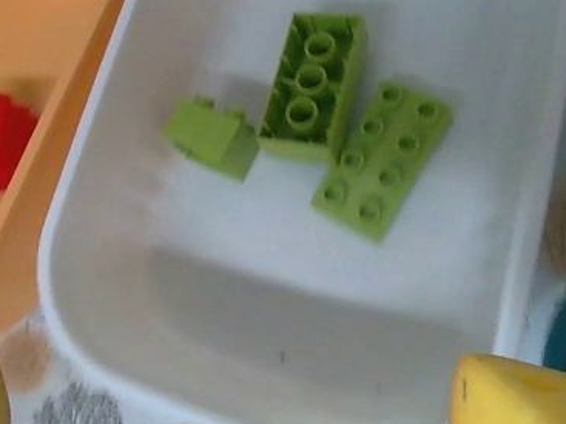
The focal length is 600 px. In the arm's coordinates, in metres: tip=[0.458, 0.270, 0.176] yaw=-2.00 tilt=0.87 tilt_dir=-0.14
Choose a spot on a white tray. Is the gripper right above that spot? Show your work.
White tray: at (542, 99)
Going straight down, the gripper lands at: (357, 396)
Gap right in the picture ≈ 0.073 m
Gap up in the picture ≈ 0.083 m
Picture right, in the arm's axes = (cos(yaw), sin(yaw)) = (cos(-2.00), sin(-2.00)) = (-0.416, -0.909)
Picture up, in the arm's axes = (-sin(yaw), cos(yaw)) = (0.909, -0.416)
Move = gap right × picture right + gap up × picture up = 0.073 × (-0.416, -0.909) + 0.083 × (0.909, -0.416) = (0.045, -0.101) m
Goal = tip + move = (0.458, 0.270) + (0.045, -0.101) = (0.503, 0.169) m
Distance to move = √(0.045² + (-0.101)²) = 0.111 m
Lined up (within 0.02 m)? 0.111 ≥ 0.02, so no
